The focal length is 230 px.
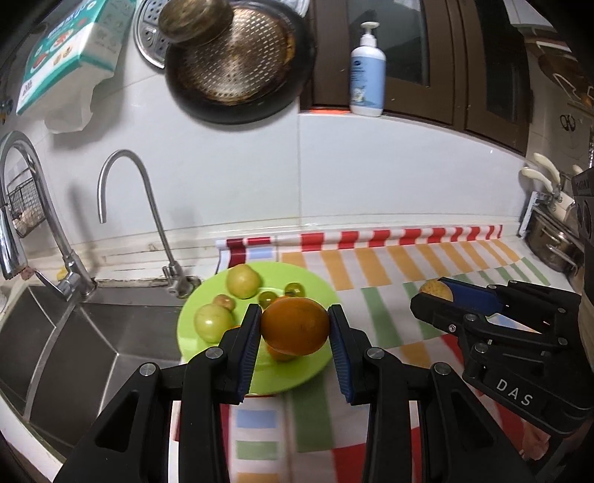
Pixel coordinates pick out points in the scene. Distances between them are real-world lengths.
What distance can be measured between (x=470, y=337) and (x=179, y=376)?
132 millimetres

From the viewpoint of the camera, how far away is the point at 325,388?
21.6cm

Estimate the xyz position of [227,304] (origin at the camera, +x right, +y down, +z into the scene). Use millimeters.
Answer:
(-91, 69, 292)

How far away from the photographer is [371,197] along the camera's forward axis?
40.1 cm

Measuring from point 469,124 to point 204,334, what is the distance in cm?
68.2

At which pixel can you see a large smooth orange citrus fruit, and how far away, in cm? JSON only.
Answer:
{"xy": [295, 327], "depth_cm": 10.5}

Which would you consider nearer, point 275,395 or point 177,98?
point 275,395

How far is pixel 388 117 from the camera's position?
0.343m

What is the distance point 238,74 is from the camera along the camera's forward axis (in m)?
0.230

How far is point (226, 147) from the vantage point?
1.078 feet

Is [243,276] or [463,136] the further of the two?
[463,136]

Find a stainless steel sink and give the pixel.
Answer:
[85,334]

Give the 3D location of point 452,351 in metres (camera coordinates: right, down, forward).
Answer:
(0.213, 0.133, 0.231)

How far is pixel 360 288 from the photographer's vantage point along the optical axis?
34.6cm

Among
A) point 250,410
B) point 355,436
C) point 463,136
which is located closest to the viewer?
point 355,436

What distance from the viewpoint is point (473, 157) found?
0.353m

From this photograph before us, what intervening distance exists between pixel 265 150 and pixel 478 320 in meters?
0.352

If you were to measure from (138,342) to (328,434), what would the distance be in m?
0.303

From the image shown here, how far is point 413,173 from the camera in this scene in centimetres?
37.6
